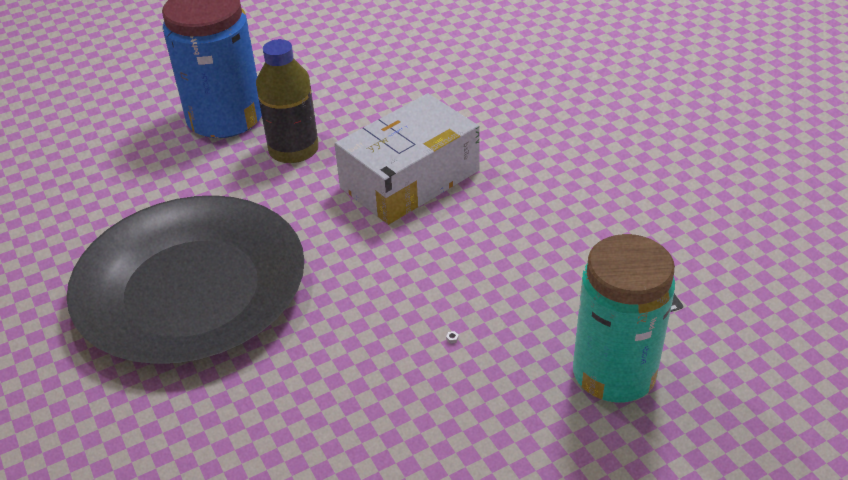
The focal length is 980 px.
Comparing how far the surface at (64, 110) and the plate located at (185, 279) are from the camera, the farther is the surface at (64, 110).
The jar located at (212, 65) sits 102.5 centimetres from the camera.
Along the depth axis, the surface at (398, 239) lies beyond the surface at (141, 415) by 14.6 centimetres.
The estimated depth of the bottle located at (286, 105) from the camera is 100.7 centimetres.
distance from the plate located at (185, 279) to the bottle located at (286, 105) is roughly 21.1 centimetres
